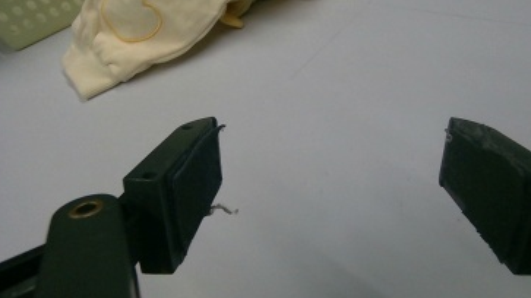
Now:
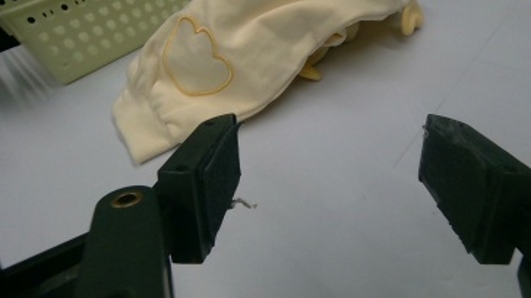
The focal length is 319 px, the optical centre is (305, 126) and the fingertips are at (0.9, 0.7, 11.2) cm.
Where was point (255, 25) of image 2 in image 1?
out of view
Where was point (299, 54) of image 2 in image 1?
[217, 1]
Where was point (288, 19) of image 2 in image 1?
out of view
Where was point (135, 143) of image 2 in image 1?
[82, 85]
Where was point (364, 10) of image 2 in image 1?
out of view
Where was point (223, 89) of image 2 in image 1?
[155, 34]
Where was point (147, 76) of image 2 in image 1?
[89, 28]
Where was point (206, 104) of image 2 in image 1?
[142, 47]
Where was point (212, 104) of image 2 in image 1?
[147, 47]
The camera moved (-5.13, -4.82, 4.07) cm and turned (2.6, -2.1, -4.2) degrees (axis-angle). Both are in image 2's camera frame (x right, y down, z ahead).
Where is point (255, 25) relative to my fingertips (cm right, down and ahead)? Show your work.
Same point in image 1: out of view, so can't triangulate
Depth by eye ≈ 24.6 cm
Right of the camera = (x − centre x) × depth / focal length = (255 − 305) × 24.6 / 319 = -3.9 cm
Down from the camera = (y − centre y) × depth / focal length = (25 − 126) × 24.6 / 319 = -7.8 cm
Offset = (right, down, depth) − fingertips = (-3.9, -7.8, 24.6) − (0.9, 0.7, 11.2) = (-4.8, -8.5, 13.4) cm
If I closed now, would that point be between the fingertips? no
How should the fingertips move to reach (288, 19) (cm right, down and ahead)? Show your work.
Same point in image 1: out of view, so can't triangulate
Depth by eye ≈ 24.9 cm
Right of the camera = (x − centre x) × depth / focal length = (288 − 305) × 24.9 / 319 = -1.3 cm
Down from the camera = (y − centre y) × depth / focal length = (19 − 126) × 24.9 / 319 = -8.4 cm
Offset = (right, down, depth) − fingertips = (-1.3, -8.4, 24.9) − (0.9, 0.7, 11.2) = (-2.2, -9.1, 13.7) cm
If I closed now, would that point be between the fingertips? no
